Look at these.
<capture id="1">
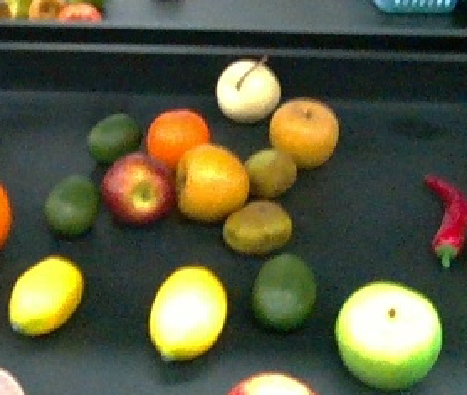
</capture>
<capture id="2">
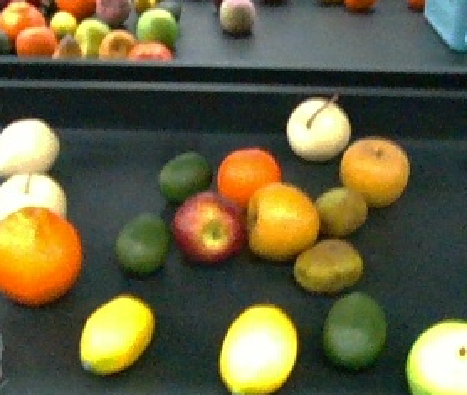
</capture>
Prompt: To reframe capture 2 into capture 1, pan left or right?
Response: right

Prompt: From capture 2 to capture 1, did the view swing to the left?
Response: no

